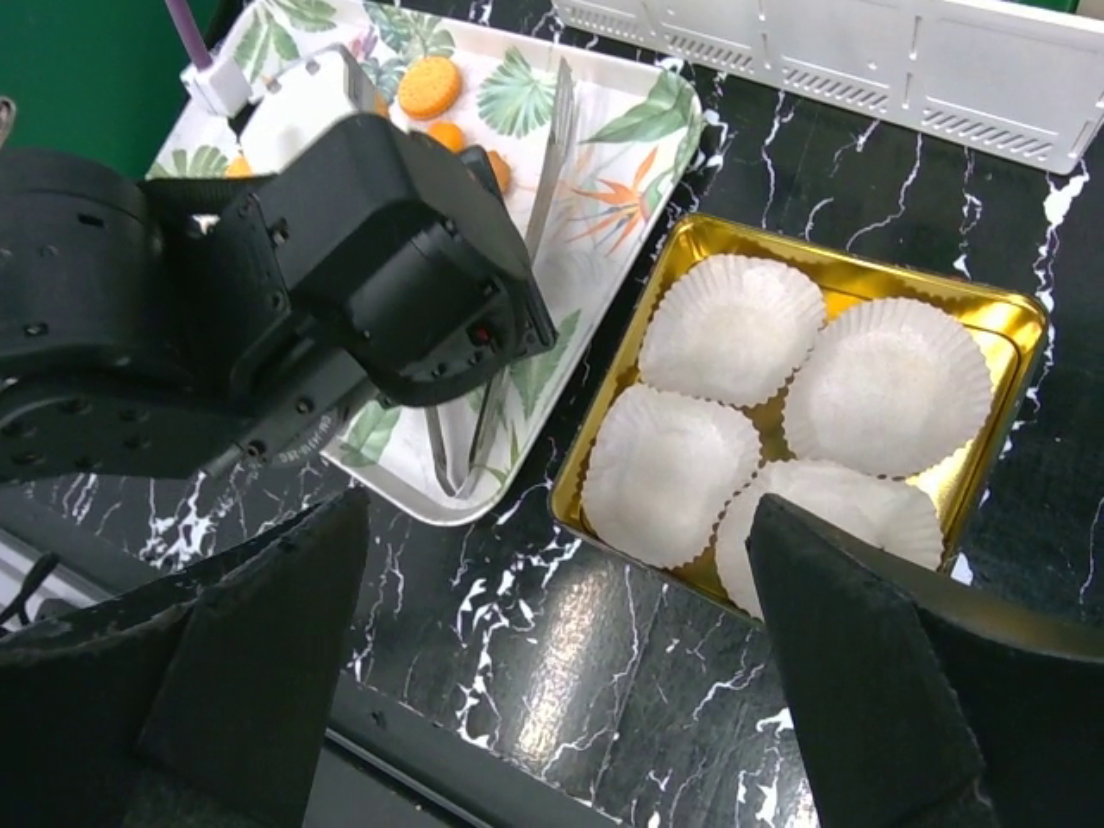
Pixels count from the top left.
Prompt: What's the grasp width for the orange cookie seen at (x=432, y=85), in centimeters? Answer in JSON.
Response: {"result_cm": 4.7}

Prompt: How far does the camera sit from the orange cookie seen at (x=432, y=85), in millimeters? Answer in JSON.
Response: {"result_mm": 470}

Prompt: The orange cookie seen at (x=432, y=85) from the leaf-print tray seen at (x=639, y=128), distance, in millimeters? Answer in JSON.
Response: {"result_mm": 158}

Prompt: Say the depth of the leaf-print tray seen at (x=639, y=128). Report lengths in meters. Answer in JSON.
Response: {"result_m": 0.417}

